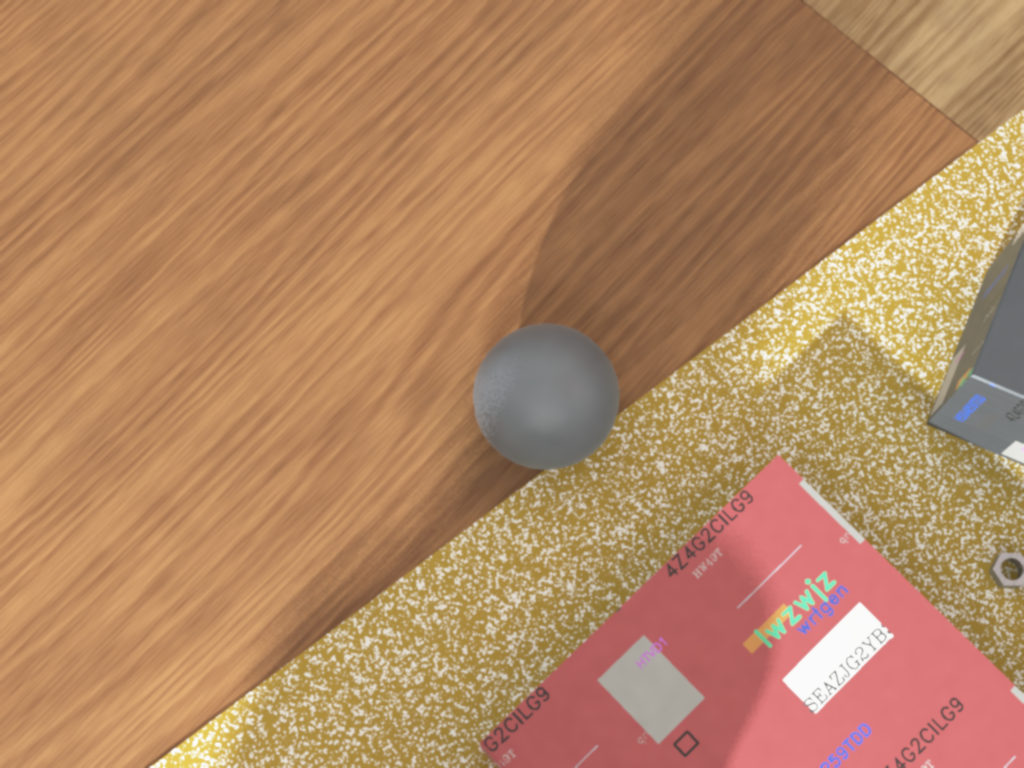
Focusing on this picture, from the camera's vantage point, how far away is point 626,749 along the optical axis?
60.7cm

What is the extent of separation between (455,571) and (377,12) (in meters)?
0.248

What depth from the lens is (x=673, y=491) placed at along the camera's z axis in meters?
0.666

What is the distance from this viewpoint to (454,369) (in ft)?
2.237

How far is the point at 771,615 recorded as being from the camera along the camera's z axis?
2.037ft

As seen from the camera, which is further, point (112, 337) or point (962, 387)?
point (112, 337)

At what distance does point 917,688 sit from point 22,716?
0.339 m

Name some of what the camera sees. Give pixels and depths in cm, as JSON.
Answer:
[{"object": "ball", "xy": [546, 396], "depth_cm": 61.9}]

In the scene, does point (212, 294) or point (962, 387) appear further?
point (212, 294)

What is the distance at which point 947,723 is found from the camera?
61.0 centimetres

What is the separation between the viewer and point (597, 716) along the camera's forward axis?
611 mm

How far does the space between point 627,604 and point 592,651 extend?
2.2 centimetres

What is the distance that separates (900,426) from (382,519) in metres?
0.211

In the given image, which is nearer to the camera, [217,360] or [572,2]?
[217,360]

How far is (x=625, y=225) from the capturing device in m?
0.699

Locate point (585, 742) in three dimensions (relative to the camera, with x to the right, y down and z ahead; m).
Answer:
(0.027, 0.130, 0.608)

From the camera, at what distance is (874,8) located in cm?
173.5

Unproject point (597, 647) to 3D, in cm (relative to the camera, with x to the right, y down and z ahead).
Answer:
(3.2, 9.7, 61.8)
